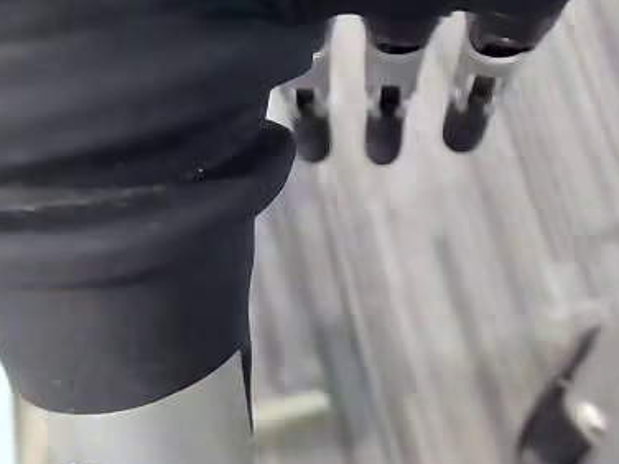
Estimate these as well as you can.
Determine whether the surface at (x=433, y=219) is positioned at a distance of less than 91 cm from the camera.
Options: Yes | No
Yes
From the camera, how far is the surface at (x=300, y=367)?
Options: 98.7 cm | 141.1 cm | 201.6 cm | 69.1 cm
69.1 cm
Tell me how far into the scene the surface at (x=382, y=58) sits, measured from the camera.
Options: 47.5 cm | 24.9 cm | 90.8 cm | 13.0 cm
13.0 cm
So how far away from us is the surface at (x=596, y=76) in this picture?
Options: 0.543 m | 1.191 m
0.543 m
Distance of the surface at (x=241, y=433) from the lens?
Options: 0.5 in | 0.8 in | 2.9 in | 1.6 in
2.9 in
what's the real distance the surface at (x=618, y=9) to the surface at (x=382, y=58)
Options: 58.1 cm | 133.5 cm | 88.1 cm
58.1 cm
